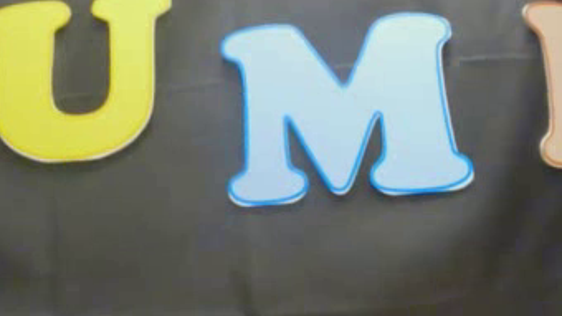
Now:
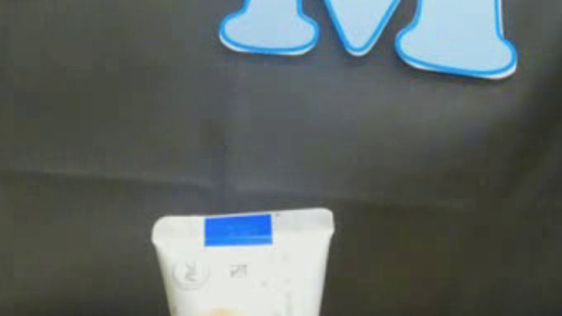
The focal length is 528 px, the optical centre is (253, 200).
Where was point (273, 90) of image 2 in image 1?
[279, 233]
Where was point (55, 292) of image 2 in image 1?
out of view
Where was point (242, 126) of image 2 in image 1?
[259, 263]
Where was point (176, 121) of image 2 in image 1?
[205, 266]
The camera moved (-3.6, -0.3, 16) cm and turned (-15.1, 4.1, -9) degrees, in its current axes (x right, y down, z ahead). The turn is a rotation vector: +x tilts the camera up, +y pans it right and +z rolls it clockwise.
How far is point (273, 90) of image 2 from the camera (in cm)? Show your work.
Same point in image 1: (279, 233)
Lens distortion: too large to triangulate
Depth ≈ 68.0 cm
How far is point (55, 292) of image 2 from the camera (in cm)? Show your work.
Same point in image 1: out of view, so can't triangulate
Depth ≈ 72.9 cm
